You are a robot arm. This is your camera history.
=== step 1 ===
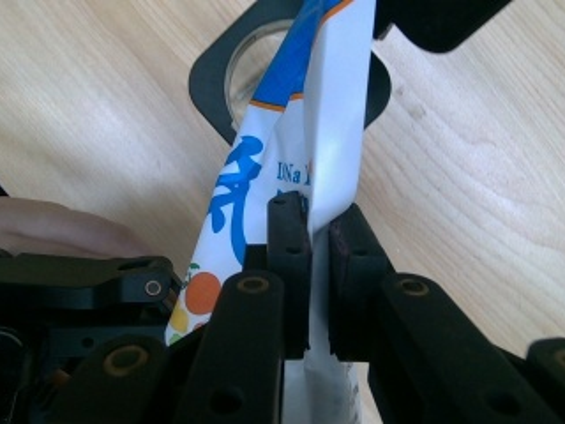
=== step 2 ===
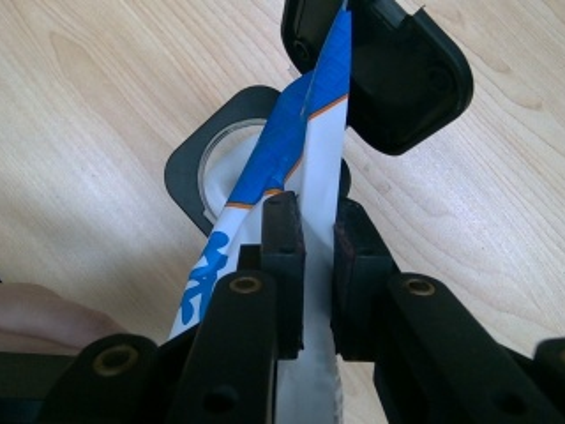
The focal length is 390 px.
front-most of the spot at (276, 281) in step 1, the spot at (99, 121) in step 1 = the spot at (276, 281) in step 1
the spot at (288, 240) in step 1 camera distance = 8.3 centimetres
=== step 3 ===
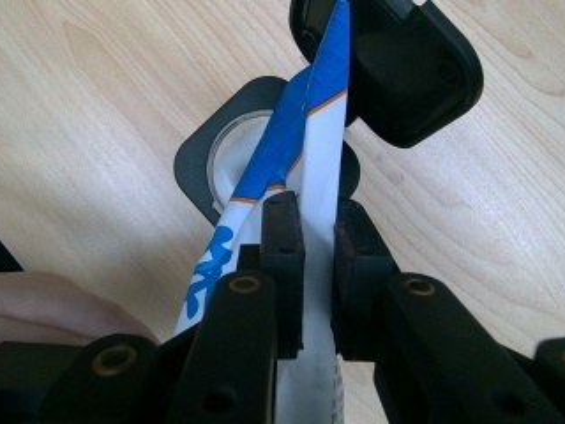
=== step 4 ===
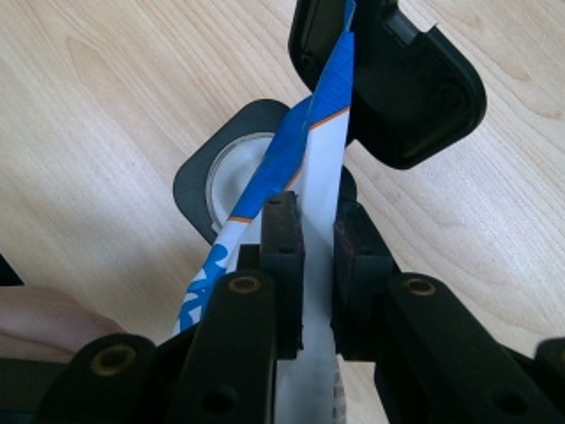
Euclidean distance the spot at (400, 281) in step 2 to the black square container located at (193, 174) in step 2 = 13.0 centimetres
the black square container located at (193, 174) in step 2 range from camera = 18.3 centimetres
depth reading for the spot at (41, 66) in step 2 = 26.6 centimetres
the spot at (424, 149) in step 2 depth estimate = 26.6 centimetres
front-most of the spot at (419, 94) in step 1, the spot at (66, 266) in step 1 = the spot at (66, 266) in step 1
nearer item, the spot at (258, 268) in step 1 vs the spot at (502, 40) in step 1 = the spot at (258, 268) in step 1
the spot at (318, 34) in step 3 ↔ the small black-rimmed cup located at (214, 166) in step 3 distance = 7.5 centimetres
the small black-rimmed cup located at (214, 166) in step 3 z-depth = 18.4 centimetres
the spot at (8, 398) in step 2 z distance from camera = 8.1 centimetres
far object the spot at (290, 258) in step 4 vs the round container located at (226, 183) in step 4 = the round container located at (226, 183) in step 4
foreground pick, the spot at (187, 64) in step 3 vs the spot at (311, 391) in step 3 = the spot at (311, 391) in step 3
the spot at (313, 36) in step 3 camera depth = 15.3 centimetres
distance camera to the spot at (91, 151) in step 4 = 27.2 centimetres
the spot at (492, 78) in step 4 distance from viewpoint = 26.0 centimetres
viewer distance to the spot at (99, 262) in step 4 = 27.2 centimetres
